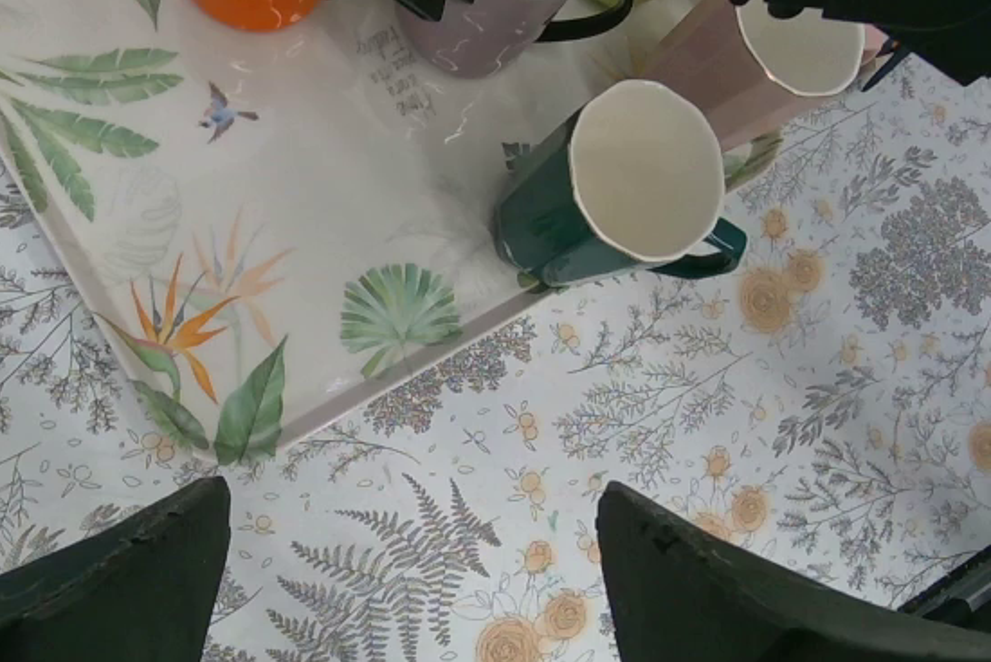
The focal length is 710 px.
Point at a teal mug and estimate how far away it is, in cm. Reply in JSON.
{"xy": [617, 197], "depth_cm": 32.5}
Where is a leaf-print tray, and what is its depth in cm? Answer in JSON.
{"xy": [263, 206], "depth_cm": 38.3}
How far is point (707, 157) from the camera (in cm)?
33.2
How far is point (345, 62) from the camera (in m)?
0.401
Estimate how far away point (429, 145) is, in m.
0.411
